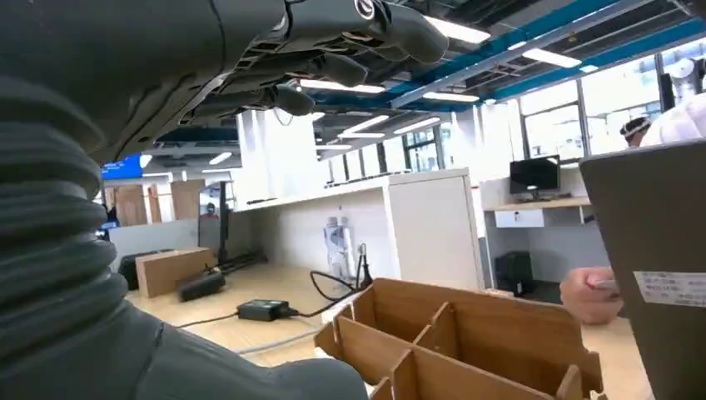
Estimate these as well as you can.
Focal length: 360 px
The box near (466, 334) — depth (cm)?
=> About 28.7 centimetres.
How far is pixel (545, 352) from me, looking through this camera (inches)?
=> About 9.4 inches.
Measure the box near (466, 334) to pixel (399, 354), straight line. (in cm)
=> About 5.7 centimetres.
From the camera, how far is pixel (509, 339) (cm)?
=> About 25.8 centimetres.
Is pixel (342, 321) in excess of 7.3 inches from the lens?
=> Yes.
